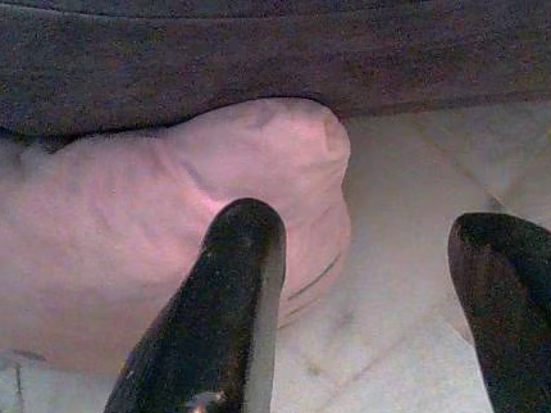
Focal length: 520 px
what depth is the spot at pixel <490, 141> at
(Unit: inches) Depth: 26.6 inches.
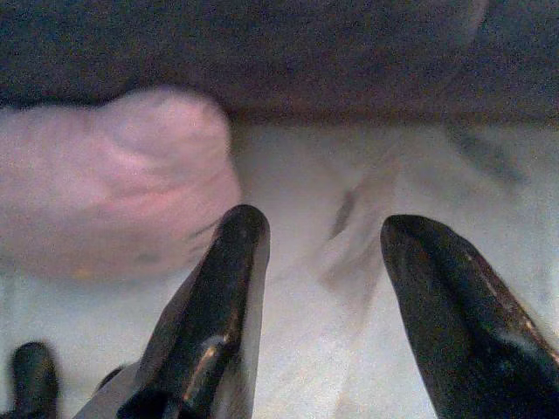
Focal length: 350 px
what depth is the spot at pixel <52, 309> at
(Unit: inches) Depth: 24.5 inches.
